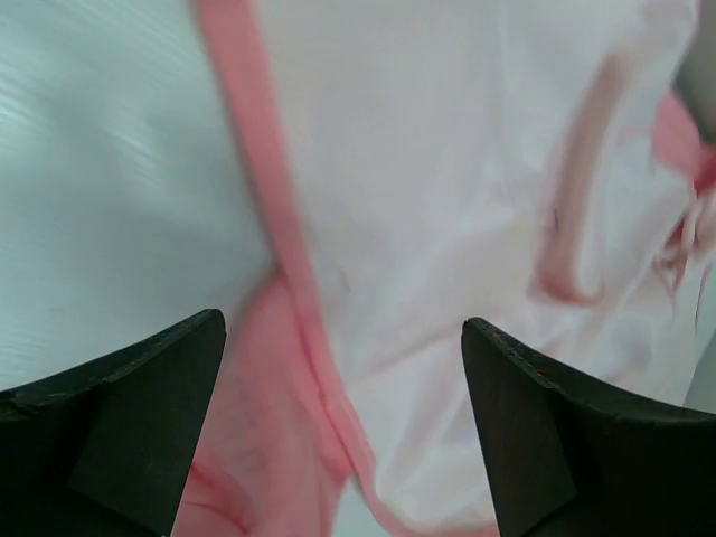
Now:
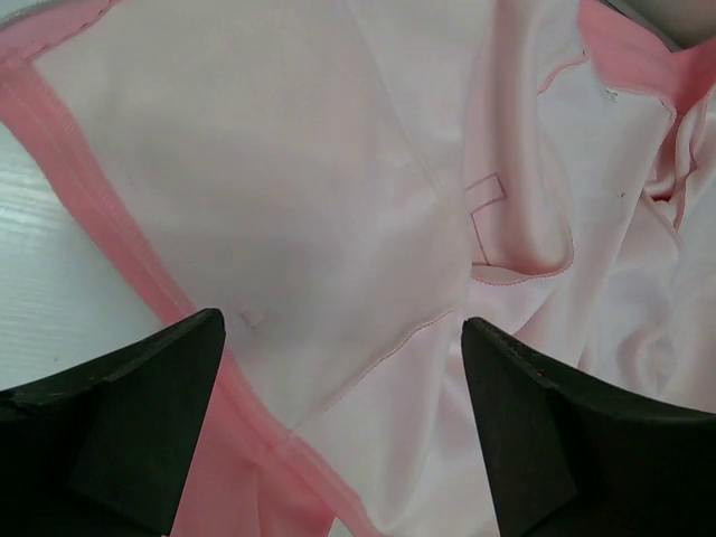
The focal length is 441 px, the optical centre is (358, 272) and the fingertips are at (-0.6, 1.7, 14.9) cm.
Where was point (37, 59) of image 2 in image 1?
out of view
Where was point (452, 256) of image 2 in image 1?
[512, 269]
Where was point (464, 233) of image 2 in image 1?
[527, 251]
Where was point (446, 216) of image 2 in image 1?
[517, 233]
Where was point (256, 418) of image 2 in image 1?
[322, 368]
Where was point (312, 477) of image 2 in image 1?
[349, 432]
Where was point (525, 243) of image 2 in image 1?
[569, 273]
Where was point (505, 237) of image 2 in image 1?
[546, 265]
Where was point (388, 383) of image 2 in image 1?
[434, 363]
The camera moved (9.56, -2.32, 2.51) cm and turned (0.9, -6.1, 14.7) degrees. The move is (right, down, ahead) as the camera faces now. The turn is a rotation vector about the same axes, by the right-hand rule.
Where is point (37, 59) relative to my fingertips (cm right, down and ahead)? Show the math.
In image 1: out of view, so can't triangulate
Depth: about 22.0 cm
Right of the camera: about -16.2 cm
Down from the camera: about -10.8 cm
From the fingertips = (right, down, depth) - fingertips = (-16.2, -10.8, 22.0) - (-0.6, 1.7, 14.9) = (-15.6, -12.5, 7.1) cm
Would the fingertips close on that exact spot? no
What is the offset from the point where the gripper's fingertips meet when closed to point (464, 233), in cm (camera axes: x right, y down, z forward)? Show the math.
In image 1: (527, 251)
Lens distortion: small
Without the rotation = (527, 251) rotated by (-0.9, 6.1, -14.7) degrees = (572, 207)
Shift in x = 572 - 464 = 108 px
Pixels from centre = 572 - 358 = 214 px
Depth = (focal length * move right - pixels from centre * move ahead) / shift = (441 * 9.56 - 214 * 2.51) / 108 = (4215.96 - 537.14) / 108 = 3678.82 / 108 = 34.1 cm
Right of the camera = (x - centre x) * depth / focal length = (464 - 358) * 34.1 / 441 = 8.2 cm
Down from the camera = (y - centre y) * depth / focal length = (233 - 272) * 34.1 / 441 = -3.0 cm
From the fingertips = (right, down, depth) - fingertips = (8.2, -3.0, 34.1) - (-0.6, 1.7, 14.9) = (8.8, -4.7, 19.2) cm
Would the fingertips close on that exact spot? no
